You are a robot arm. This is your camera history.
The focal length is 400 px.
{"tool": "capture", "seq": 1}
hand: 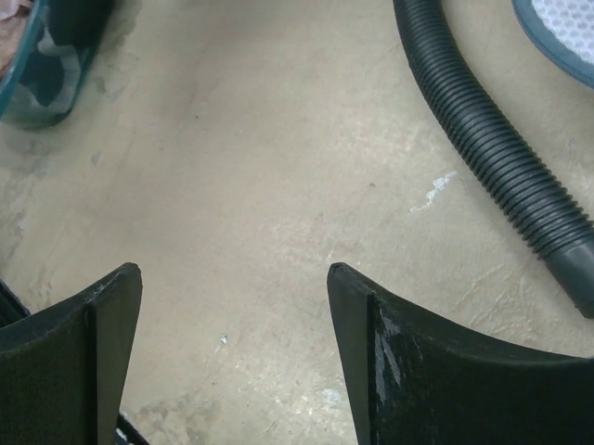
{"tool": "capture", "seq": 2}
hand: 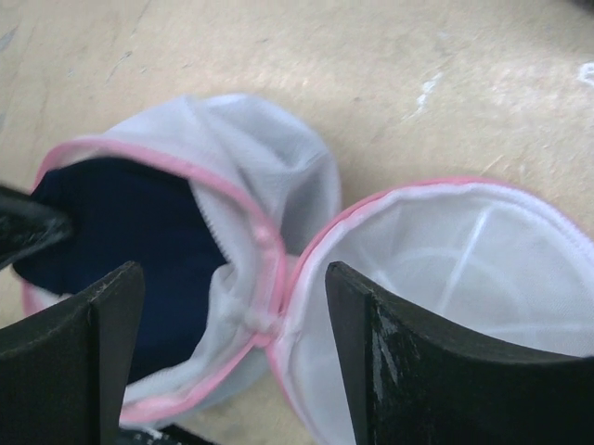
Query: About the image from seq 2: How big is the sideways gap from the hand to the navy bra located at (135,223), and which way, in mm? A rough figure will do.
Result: Left 52 mm.
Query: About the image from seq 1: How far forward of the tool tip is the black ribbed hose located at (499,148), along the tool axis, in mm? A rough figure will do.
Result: Roughly 59 mm.
